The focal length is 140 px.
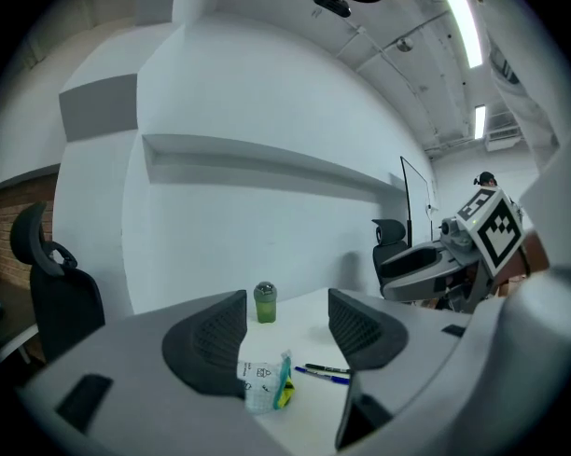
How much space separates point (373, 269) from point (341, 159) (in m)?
1.002

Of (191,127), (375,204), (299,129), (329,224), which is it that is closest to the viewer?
(191,127)

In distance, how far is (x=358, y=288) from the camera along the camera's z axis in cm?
104.1

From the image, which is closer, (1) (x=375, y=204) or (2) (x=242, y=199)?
(2) (x=242, y=199)

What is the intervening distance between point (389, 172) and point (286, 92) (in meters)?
1.091

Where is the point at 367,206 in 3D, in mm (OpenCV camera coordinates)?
(700, -180, 1096)

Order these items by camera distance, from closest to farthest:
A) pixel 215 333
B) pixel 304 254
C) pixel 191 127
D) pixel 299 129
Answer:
pixel 215 333
pixel 191 127
pixel 299 129
pixel 304 254

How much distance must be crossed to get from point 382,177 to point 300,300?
1.099 meters

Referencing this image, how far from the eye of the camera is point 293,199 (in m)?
0.779

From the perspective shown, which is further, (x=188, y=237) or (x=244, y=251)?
(x=244, y=251)

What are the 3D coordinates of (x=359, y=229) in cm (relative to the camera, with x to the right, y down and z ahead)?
(58.7, 1.8, 103.7)

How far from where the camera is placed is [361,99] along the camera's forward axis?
1.001 m

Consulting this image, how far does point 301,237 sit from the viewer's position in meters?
0.801

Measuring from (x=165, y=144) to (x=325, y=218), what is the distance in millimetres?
923

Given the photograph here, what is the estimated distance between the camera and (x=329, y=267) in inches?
35.13

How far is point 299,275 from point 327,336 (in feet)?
1.347

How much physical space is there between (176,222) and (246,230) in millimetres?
320

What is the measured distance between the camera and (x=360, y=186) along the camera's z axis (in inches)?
41.83

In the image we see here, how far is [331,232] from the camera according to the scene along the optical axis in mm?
904

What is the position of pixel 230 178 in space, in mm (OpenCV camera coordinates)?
(-263, -236, 630)

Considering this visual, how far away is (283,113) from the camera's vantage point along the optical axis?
22.99 inches

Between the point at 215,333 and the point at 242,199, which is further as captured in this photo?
the point at 242,199

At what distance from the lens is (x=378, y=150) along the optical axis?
99.7 centimetres
